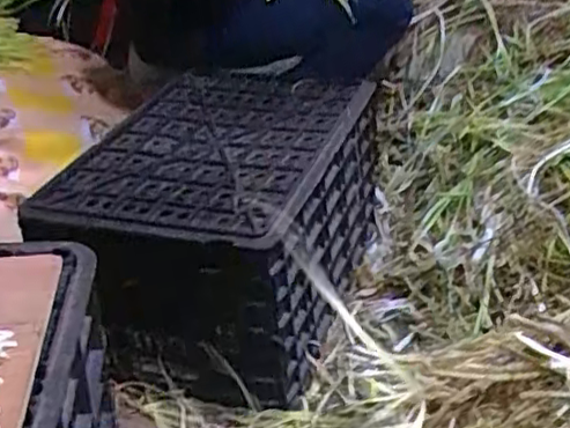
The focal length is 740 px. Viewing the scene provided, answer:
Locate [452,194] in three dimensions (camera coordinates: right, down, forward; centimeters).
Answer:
(26.8, -3.1, 117.5)

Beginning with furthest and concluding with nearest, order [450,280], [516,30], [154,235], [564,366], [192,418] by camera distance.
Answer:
[516,30] → [450,280] → [192,418] → [154,235] → [564,366]

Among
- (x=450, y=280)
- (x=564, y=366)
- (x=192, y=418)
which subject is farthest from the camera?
(x=450, y=280)

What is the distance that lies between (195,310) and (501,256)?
436 millimetres

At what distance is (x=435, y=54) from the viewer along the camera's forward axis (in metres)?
1.482

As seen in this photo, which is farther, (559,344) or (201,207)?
(201,207)

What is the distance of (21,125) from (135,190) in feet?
1.275

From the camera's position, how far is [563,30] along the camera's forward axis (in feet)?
4.478

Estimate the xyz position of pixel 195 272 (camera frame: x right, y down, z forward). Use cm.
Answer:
(-10.5, 6.9, 88.7)

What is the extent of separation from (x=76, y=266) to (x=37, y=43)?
0.718 metres

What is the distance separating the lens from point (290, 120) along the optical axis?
3.601ft

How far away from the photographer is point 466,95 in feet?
4.555

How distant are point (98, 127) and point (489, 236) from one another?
0.732 meters

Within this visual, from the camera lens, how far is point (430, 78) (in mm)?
1476

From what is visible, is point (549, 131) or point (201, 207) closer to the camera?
point (201, 207)

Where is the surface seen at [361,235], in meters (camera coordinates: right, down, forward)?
(0.123, 0.035, 1.192)

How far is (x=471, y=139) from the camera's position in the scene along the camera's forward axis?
1251mm

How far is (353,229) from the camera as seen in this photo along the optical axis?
1.147 m

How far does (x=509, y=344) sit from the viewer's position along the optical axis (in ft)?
2.029

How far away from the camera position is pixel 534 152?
3.732ft

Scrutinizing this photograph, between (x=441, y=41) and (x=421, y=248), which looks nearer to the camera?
(x=421, y=248)

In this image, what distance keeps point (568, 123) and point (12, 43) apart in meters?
0.960

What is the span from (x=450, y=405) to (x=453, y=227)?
49.0 centimetres
